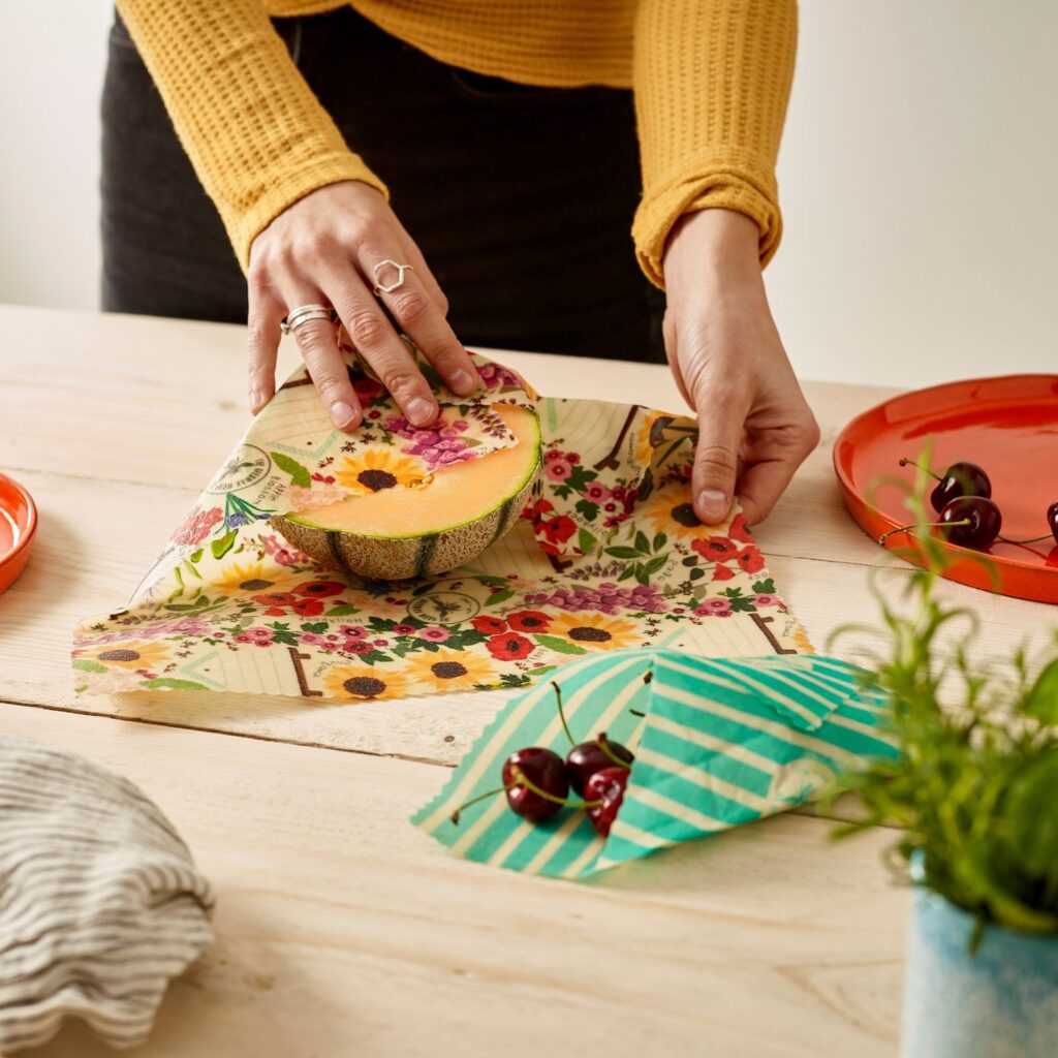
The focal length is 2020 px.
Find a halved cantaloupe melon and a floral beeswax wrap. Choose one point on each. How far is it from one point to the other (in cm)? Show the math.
Halved cantaloupe melon: at (426, 512), depth ≈ 101.4 cm
Floral beeswax wrap: at (454, 619), depth ≈ 101.0 cm
Difference across the image ≈ 5.5 cm
Depth difference = 101.4 − 101.0 = 0.4 cm
Total distance = √(difference across the image² + depth difference²) = √(5.5² + 0.4²) = 5.5 cm
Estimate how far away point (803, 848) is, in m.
0.843
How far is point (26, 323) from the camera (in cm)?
136.6
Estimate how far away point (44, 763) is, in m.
0.799
